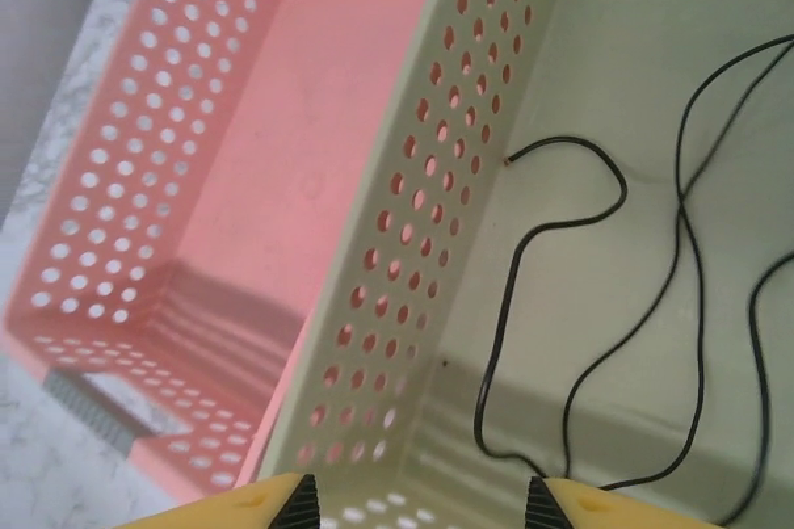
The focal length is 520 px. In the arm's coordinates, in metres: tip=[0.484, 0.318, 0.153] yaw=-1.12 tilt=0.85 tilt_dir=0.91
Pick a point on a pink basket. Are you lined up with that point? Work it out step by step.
Pink basket: at (173, 275)
Going straight down, the gripper lands at: (574, 474)
Error right in the picture ~ -0.254 m
Error up in the picture ~ 0.124 m
Picture right, in the arm's axes = (cos(yaw), sin(yaw)) = (cos(-1.12), sin(-1.12)) = (0.436, -0.900)
Picture up, in the arm's axes = (-sin(yaw), cos(yaw)) = (0.900, 0.436)
Move = error right * picture right + error up * picture up = -0.254 * (0.436, -0.900) + 0.124 * (0.900, 0.436) = (0.001, 0.283) m
New position = tip + move = (0.484, 0.318) + (0.001, 0.283) = (0.485, 0.601) m
Distance to move = sqrt(0.001**2 + 0.283**2) = 0.283 m
Lined up (within 0.02 m)? 0.283 >= 0.02, so no
